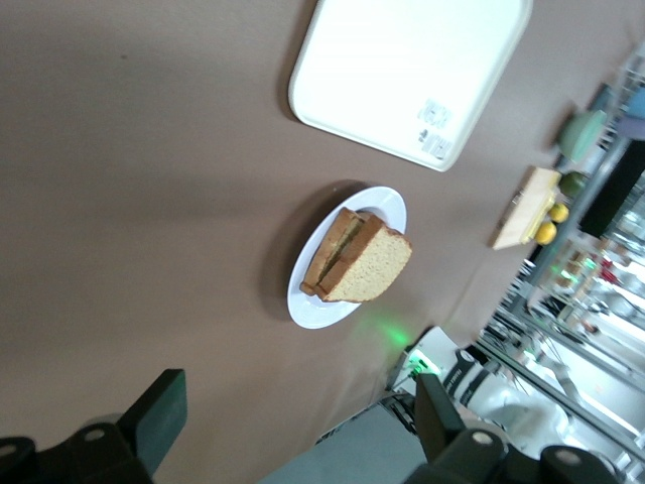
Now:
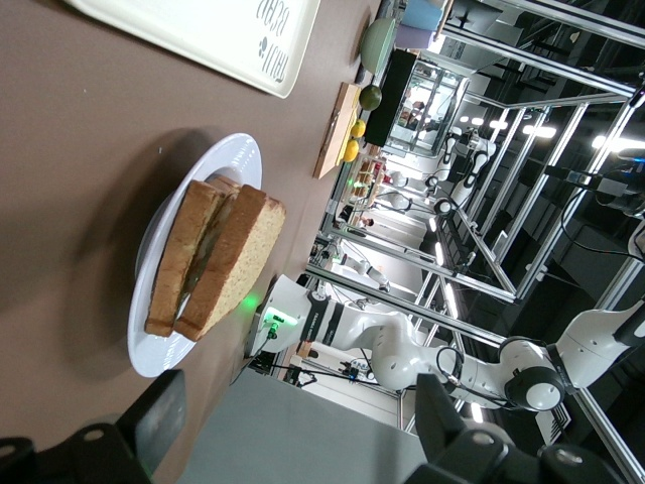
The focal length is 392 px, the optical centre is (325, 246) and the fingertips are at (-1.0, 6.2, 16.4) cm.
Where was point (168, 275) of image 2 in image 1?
[319, 258]
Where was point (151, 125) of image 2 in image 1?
[331, 175]
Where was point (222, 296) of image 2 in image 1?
[345, 280]
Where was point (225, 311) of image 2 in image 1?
[349, 295]
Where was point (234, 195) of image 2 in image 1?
[366, 220]
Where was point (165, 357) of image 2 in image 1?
[307, 313]
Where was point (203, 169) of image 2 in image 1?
[354, 203]
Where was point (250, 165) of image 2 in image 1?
[394, 210]
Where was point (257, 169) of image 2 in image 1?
[401, 215]
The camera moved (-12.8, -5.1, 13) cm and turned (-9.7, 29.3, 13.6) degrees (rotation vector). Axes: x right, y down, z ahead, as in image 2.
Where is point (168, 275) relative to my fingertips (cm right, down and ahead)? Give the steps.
In image 1: (319, 258)
Lens distortion: small
Corrected for the turn = (319, 258) rotated by (9.7, -29.3, -13.6) degrees = (93, 215)
Parallax in x = 93 - 168 = -75 px
Pixels from centre = 93 - 325 = -232 px
Depth = (focal length * move right - pixels from centre * move ahead) / parallax = (392 * (-12.8) - (-232) * 13) / (-75) = (-5017.6 - (-3016)) / (-75) = -2001.6 / (-75) = 26.7 cm
Right of the camera = (x - centre x) * depth / focal length = (168 - 325) * 26.7 / 392 = -10.7 cm
Down from the camera = (y - centre y) * depth / focal length = (275 - 246) * 26.7 / 392 = 2.0 cm
From the fingertips = (right, down, depth) - fingertips = (-10.7, 2.0, 26.7) - (-1.0, 6.2, 16.4) = (-9.7, -4.2, 10.3) cm
If I closed now, would that point be between the fingertips? no
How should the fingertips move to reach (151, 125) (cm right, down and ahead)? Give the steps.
In image 1: (331, 175)
Lens distortion: small
Corrected for the turn = (331, 175) rotated by (9.7, -29.3, -13.6) degrees = (77, 114)
Parallax in x = 77 - 151 = -74 px
Pixels from centre = 77 - 325 = -248 px
Depth = (focal length * move right - pixels from centre * move ahead) / parallax = (392 * (-12.8) - (-248) * 13) / (-74) = (-5017.6 - (-3224)) / (-74) = -1793.6 / (-74) = 24.2 cm
Right of the camera: about -10.9 cm
Down from the camera: about -7.6 cm
From the fingertips = (right, down, depth) - fingertips = (-10.9, -7.6, 24.2) - (-1.0, 6.2, 16.4) = (-9.9, -13.8, 7.8) cm
If I closed now, would that point be between the fingertips? no
